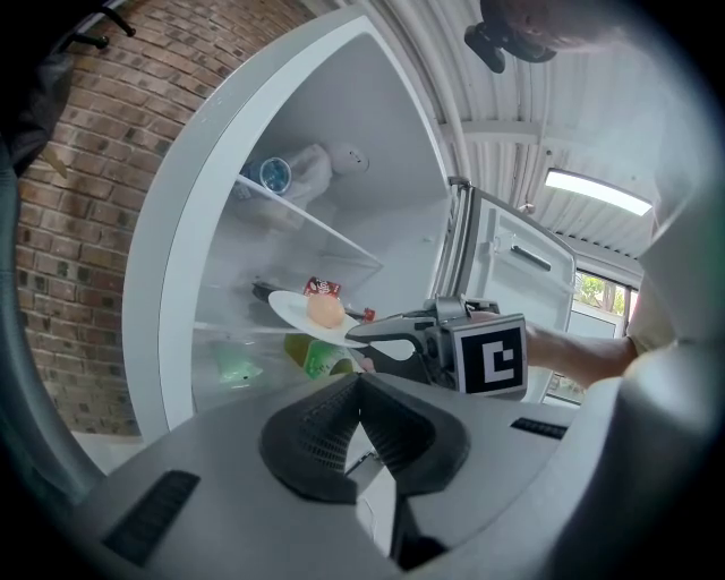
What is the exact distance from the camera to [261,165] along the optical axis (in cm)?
20.0

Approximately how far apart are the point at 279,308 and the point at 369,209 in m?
0.492

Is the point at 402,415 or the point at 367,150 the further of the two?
the point at 367,150

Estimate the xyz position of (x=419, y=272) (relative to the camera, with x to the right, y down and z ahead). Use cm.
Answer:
(15.2, -4.5, 42.6)

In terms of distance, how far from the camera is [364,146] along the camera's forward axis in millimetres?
311

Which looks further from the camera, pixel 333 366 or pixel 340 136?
pixel 333 366

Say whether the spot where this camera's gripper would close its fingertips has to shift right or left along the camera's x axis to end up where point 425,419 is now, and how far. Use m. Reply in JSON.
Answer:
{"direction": "right", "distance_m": 0.018}

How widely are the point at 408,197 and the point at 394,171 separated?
0.103 metres

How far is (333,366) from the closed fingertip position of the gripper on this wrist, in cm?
32.7

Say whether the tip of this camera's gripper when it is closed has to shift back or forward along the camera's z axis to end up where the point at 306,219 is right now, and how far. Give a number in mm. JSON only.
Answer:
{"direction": "forward", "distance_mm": 160}

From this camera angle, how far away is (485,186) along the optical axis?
1720 mm

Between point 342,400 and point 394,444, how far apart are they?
3.8 centimetres

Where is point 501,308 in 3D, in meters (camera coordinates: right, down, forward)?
(0.335, 0.045, 0.340)

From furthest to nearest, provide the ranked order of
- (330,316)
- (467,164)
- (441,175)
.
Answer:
1. (467,164)
2. (441,175)
3. (330,316)

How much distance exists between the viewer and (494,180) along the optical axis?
1563 millimetres

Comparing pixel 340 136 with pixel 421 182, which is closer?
pixel 340 136

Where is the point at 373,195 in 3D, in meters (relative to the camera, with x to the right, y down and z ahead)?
(0.039, -0.299, 0.500)

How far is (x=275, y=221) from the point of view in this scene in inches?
14.06

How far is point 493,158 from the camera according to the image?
1277mm

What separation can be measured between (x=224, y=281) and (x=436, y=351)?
526 millimetres

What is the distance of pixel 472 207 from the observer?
0.368 metres

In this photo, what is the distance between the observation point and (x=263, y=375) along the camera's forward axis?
1.648 feet

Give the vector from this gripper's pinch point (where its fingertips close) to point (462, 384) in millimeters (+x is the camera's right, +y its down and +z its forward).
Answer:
(64, 14, -8)

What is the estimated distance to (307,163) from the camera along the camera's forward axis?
1.043 feet

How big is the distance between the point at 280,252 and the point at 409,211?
423 mm

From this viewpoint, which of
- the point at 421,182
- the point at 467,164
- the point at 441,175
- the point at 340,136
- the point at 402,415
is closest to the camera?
the point at 402,415

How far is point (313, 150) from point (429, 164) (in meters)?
0.259
